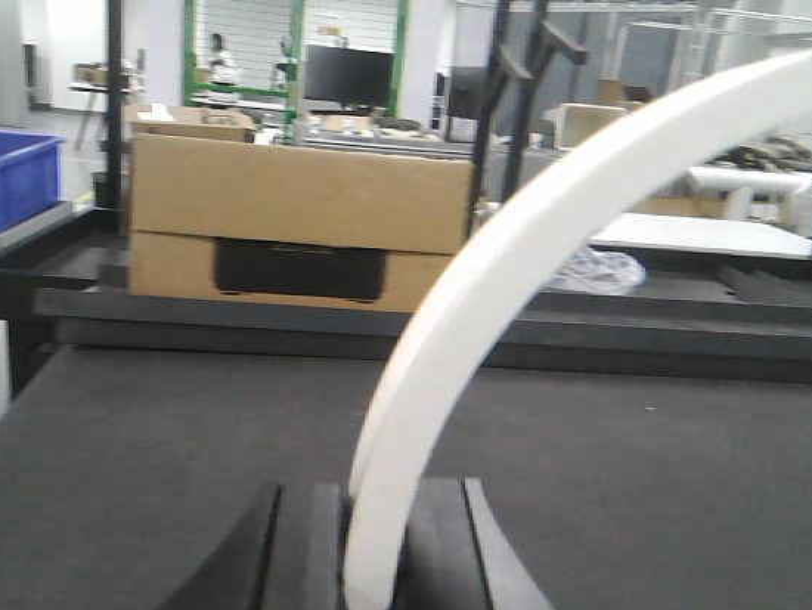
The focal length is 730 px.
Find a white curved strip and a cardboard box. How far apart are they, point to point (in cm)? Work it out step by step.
White curved strip: pixel (513, 257), depth ~ 9.0 cm
Cardboard box: pixel (198, 188), depth ~ 97.8 cm
Difference in the image plane ~ 28.8 cm
Depth difference = 97.8 - 9.0 = 88.8 cm
Distance = sqrt(difference in the image plane**2 + depth difference**2) = sqrt(28.8**2 + 88.8**2) = 93.4 cm
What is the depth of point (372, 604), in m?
0.087
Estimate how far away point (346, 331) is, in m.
1.029
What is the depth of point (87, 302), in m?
0.983
